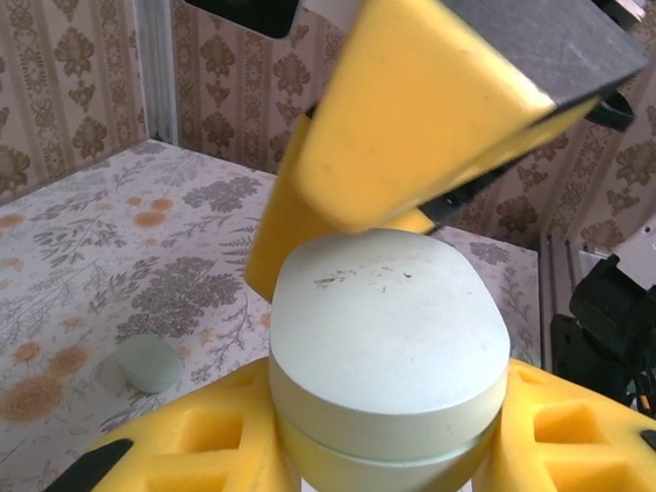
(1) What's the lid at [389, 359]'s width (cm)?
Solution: Approximately 3.7 centimetres
